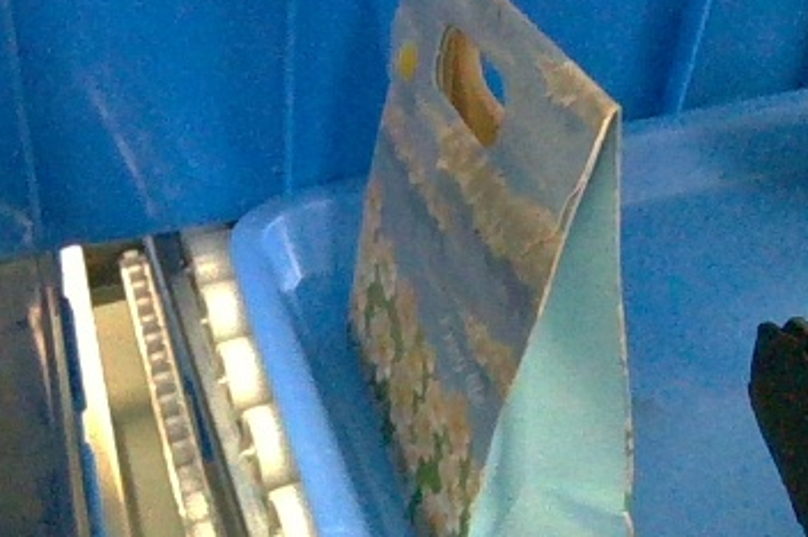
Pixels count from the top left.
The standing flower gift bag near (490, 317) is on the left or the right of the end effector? Right
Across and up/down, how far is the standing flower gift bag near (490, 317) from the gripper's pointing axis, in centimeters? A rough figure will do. Right: 4 centimeters / down: 8 centimeters
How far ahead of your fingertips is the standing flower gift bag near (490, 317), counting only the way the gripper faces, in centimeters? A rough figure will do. About 10 centimeters
